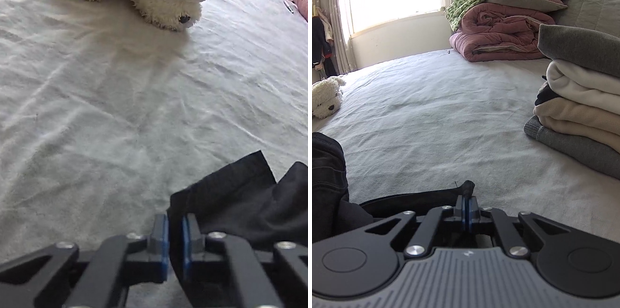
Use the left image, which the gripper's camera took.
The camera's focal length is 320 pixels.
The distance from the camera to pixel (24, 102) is 22.3 cm.
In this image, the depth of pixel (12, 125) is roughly 20.5 cm.
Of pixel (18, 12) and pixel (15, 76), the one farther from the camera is pixel (18, 12).
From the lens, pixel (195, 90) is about 33.4 cm away.
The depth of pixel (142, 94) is 29.0 cm.
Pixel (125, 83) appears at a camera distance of 29.1 cm.
